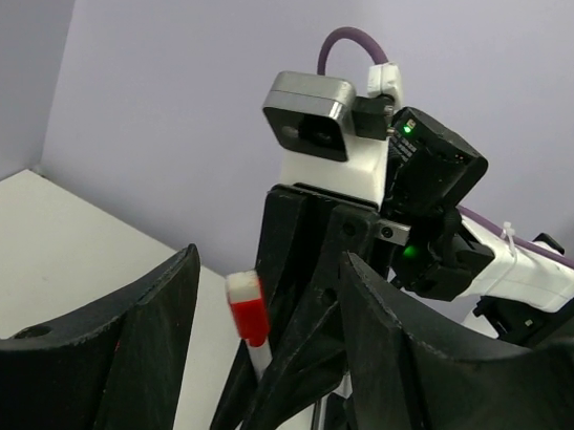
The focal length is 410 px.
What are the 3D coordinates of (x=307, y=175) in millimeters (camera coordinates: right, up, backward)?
(12, 22, -228)

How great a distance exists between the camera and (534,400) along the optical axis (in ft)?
0.131

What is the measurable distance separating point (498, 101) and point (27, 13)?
0.747 metres

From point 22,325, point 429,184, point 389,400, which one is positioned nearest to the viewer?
point 389,400

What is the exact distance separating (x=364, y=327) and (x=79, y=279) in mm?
690

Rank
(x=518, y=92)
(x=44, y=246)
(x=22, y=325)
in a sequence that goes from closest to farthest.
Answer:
(x=22, y=325)
(x=518, y=92)
(x=44, y=246)

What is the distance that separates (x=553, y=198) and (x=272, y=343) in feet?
2.314

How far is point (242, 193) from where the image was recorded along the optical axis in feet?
2.666

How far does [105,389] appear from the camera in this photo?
0.236 ft

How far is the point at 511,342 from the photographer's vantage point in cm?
48.4

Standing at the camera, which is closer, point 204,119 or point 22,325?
point 22,325

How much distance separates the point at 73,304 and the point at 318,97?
604 millimetres

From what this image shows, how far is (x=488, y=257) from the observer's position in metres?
0.335

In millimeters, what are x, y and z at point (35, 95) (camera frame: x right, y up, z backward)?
(-454, 215, -729)

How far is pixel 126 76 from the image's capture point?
744 mm

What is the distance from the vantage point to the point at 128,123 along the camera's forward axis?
787mm

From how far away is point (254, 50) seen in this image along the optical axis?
0.686m

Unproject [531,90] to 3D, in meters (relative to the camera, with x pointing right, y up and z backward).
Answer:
(0.386, 0.196, -0.640)

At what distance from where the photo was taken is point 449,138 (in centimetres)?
25.7

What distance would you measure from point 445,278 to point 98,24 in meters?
0.713

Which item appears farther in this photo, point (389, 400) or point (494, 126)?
point (494, 126)

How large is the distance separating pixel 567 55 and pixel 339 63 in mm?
341

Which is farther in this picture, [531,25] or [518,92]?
[518,92]
